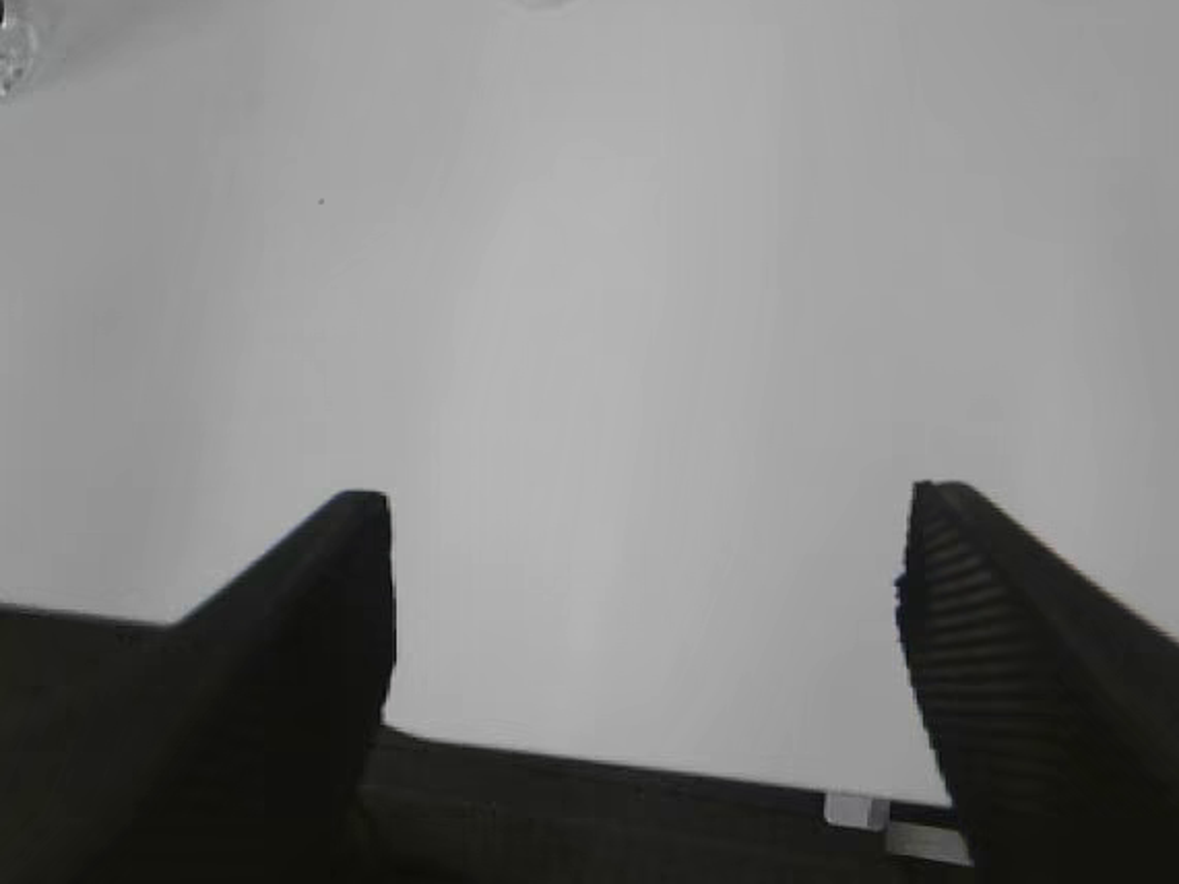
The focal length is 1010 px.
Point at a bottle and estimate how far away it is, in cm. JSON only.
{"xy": [15, 27], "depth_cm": 40.7}
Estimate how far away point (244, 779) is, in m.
0.08
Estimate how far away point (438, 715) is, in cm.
32.4
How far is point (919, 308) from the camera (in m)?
0.39
